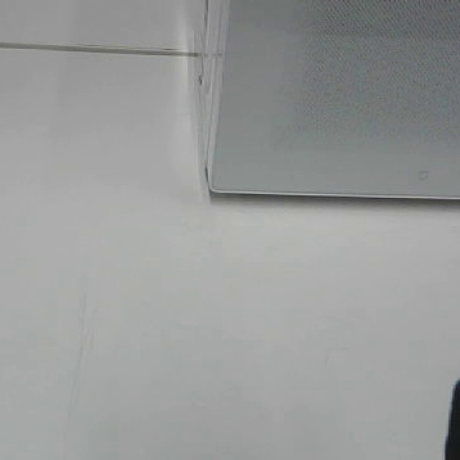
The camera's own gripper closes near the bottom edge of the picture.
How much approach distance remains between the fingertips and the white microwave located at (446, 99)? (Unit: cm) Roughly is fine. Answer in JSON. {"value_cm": 32}
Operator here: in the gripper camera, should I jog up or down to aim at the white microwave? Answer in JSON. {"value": "up"}
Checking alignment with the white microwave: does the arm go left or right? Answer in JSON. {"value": "right"}
